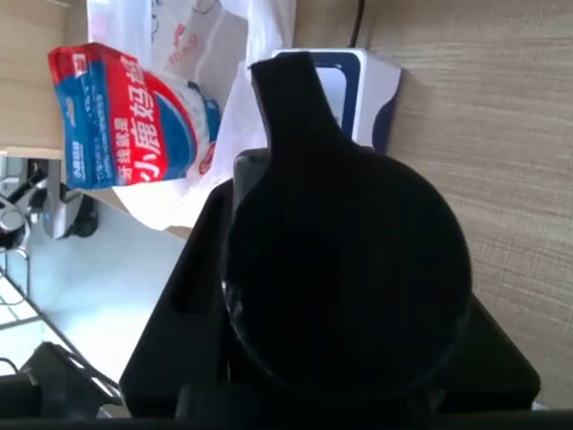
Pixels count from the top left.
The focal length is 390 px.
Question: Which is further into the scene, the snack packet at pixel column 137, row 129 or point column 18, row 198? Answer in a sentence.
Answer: Of the snack packet at pixel column 137, row 129 and point column 18, row 198, the one sitting further away is point column 18, row 198.

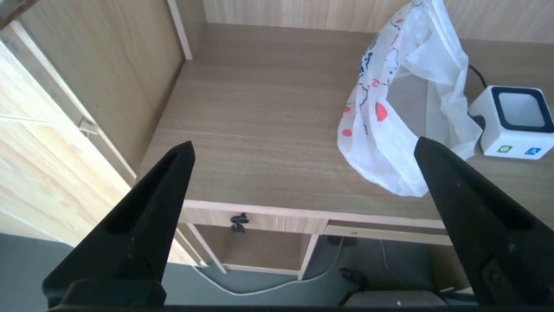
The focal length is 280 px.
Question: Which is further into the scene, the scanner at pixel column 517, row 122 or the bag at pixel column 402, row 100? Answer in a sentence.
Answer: Of the scanner at pixel column 517, row 122 and the bag at pixel column 402, row 100, the one sitting further away is the bag.

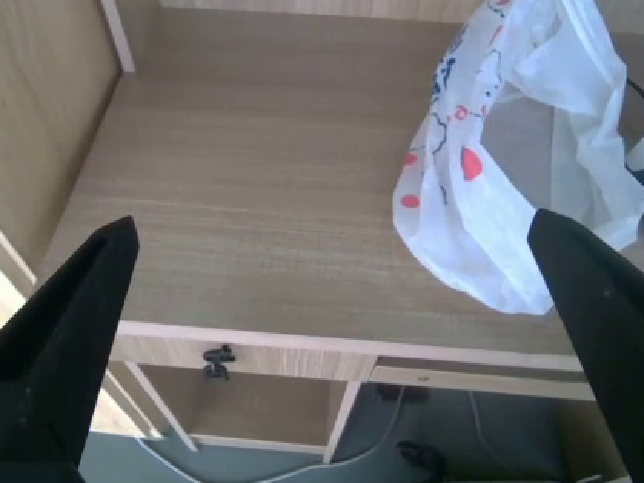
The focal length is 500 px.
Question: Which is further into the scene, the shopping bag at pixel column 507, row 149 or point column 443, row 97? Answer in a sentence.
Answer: Of the shopping bag at pixel column 507, row 149 and point column 443, row 97, the one sitting further away is the shopping bag at pixel column 507, row 149.

